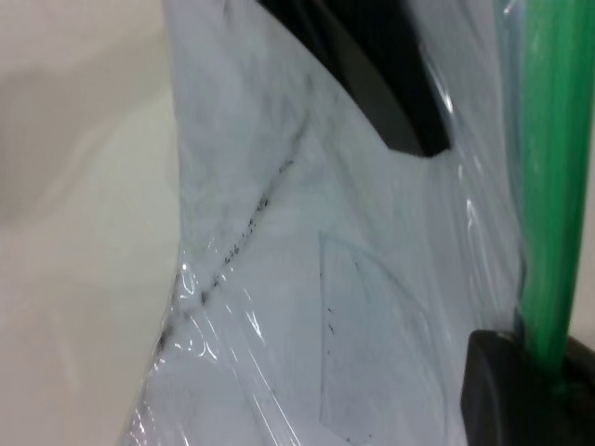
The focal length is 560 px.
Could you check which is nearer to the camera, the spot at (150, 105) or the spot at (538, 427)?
spot at (538, 427)
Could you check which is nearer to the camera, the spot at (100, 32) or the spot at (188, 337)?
spot at (188, 337)
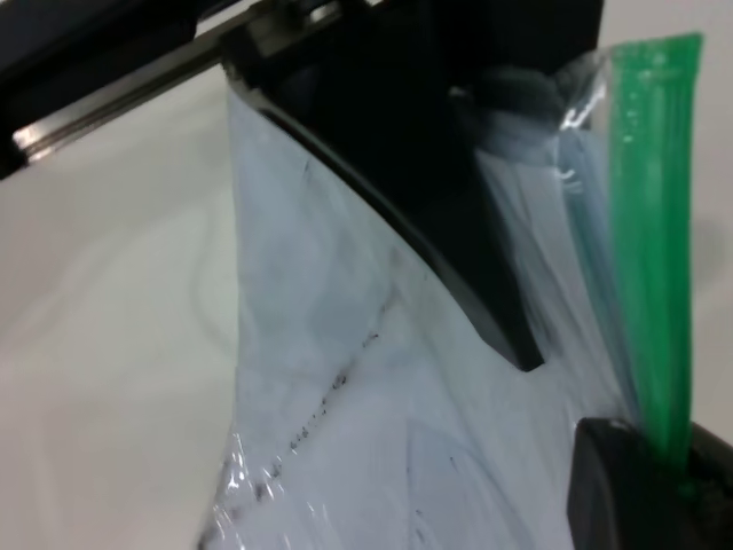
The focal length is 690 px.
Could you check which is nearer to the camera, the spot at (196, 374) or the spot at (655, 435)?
spot at (655, 435)
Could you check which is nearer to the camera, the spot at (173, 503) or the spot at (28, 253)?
spot at (173, 503)
